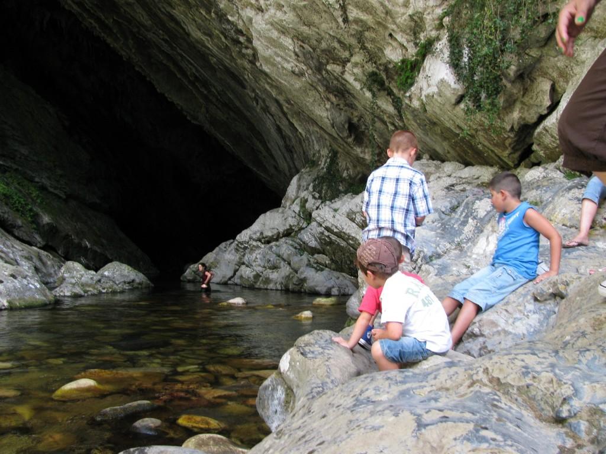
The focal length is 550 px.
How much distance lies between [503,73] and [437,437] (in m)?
7.50

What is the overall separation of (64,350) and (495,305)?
4.76 metres

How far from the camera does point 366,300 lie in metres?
3.42

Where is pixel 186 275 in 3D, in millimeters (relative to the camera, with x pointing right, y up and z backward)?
(-3925, -1640, -18359)

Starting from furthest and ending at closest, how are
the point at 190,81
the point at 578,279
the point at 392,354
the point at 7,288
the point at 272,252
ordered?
the point at 190,81 → the point at 272,252 → the point at 7,288 → the point at 578,279 → the point at 392,354

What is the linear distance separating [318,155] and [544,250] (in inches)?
459

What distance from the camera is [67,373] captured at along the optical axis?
5.17 m

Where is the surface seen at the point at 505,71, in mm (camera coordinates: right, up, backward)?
(2992, 2302, -8070)

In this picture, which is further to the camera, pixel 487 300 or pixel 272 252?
pixel 272 252

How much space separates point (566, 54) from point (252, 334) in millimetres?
6084

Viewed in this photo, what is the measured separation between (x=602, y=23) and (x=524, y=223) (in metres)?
4.68

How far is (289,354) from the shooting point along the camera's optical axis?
11.5 feet

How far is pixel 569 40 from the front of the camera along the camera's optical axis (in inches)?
71.5

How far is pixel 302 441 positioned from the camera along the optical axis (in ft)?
6.92

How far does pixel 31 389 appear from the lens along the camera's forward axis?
4.64 meters

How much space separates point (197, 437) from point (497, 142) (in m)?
7.17

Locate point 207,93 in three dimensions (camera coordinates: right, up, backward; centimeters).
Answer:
(-326, 458, -1867)

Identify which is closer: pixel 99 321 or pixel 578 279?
pixel 578 279

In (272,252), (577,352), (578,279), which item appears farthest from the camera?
(272,252)

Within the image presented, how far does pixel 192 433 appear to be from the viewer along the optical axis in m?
3.78

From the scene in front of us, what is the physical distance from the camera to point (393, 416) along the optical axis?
1922mm

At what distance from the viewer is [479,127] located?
29.0ft

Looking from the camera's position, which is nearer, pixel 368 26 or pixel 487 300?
pixel 487 300
